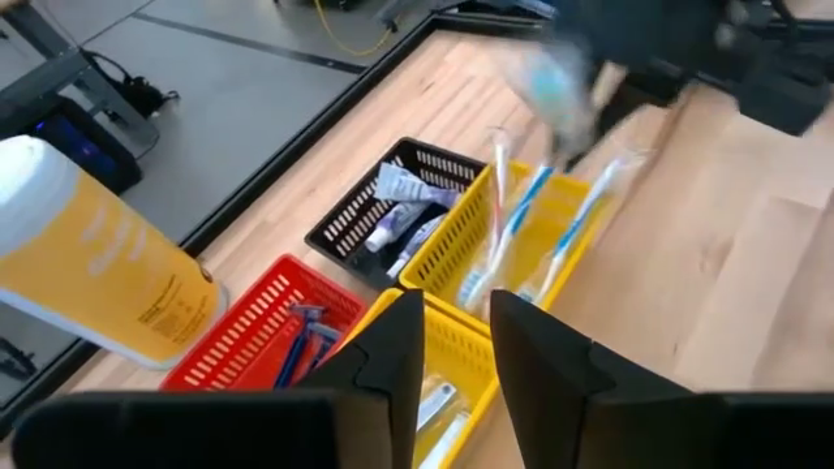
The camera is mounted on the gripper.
the tall yellow canister approach depth from the gripper tips:
0.193 m
hand-frame displacement to the red basket located at (236, 358):
0.178 m to the left, 0.177 m down, 0.223 m forward
claw tip to the yellow basket located at (459, 347) distance:
0.221 m
L/R of the tall yellow canister w.r.t. gripper:
Left
